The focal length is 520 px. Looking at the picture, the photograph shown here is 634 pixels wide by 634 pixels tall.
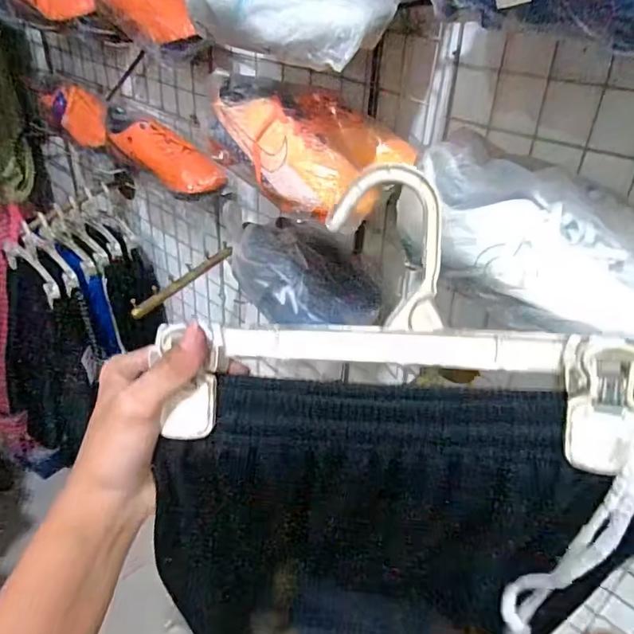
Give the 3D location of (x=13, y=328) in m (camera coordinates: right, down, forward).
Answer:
(-0.692, 0.026, 1.186)

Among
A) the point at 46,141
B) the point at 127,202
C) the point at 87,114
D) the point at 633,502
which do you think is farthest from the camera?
the point at 46,141

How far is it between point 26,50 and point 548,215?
1.302 meters

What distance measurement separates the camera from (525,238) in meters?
0.395

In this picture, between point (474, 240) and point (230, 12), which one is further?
point (230, 12)

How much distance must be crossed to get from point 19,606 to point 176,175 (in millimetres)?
673

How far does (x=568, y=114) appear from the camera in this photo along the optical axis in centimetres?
48.4

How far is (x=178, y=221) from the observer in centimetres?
105.7

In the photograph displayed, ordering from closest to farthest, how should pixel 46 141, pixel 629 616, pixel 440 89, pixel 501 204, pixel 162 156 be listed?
pixel 501 204 < pixel 440 89 < pixel 629 616 < pixel 162 156 < pixel 46 141

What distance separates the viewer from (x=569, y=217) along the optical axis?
0.391 m

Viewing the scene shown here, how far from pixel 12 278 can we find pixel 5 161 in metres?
0.321

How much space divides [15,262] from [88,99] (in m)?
0.394

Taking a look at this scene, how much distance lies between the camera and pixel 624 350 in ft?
0.764

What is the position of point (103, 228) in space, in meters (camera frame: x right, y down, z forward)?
(-0.459, -0.190, 1.119)

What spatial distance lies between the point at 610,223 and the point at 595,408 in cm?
21.9

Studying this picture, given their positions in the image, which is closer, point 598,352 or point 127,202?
point 598,352

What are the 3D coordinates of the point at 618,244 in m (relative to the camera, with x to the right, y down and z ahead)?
(0.224, -0.054, 0.387)

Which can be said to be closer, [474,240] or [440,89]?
[474,240]

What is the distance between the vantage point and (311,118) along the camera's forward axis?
535mm

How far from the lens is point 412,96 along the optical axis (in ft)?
1.891

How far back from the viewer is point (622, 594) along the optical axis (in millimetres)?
643

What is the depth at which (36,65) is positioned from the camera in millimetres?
1217

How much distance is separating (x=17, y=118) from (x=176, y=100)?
1.944ft
